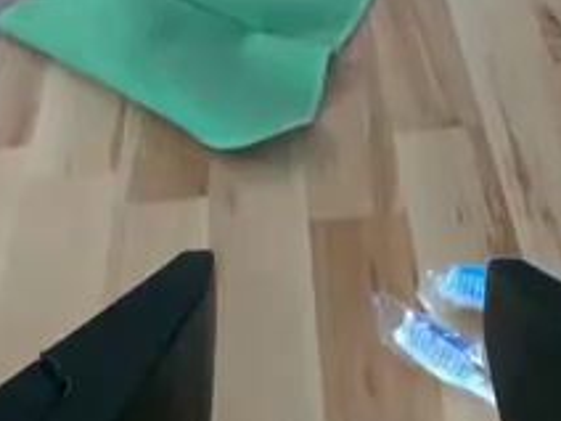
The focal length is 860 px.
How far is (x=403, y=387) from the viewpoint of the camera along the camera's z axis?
0.33m

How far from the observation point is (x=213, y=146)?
15.89 inches

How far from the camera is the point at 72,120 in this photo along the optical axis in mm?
435

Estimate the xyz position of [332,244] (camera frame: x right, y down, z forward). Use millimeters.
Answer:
(22, 14, 371)

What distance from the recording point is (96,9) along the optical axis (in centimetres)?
46.2

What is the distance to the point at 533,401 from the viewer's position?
0.09 m

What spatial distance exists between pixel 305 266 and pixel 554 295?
0.27 meters

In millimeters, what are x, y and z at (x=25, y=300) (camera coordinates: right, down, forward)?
(-109, 38, 366)

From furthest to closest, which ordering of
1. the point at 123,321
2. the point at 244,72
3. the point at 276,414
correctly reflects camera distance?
1. the point at 244,72
2. the point at 276,414
3. the point at 123,321

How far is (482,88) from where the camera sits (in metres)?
0.43

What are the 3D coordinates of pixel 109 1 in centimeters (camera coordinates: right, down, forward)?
(-9.3, -11.4, 46.1)

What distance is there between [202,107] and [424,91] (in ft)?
0.37

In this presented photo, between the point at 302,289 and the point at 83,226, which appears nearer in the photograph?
the point at 302,289

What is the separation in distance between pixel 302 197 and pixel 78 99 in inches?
5.44

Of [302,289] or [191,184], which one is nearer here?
[302,289]

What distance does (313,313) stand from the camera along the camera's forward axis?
0.35m

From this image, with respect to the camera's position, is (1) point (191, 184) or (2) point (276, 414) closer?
(2) point (276, 414)

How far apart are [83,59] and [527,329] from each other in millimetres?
392

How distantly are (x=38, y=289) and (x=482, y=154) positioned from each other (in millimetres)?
208

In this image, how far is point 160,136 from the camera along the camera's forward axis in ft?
1.39

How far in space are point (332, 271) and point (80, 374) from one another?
0.955 feet

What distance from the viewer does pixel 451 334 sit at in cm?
33.5

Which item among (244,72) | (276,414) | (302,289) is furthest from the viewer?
(244,72)
